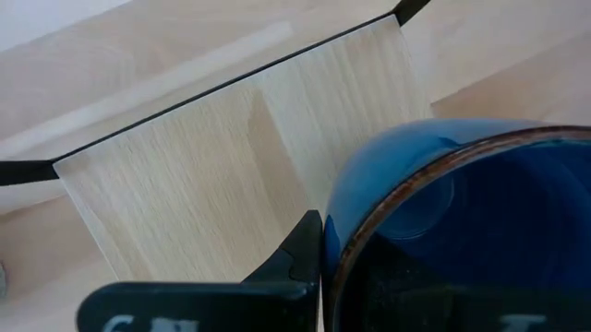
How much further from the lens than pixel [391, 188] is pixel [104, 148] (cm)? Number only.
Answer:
8.7
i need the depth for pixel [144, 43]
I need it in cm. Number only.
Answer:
19.0
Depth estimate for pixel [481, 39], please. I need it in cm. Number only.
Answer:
21.6
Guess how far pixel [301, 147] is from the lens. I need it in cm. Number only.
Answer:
16.7
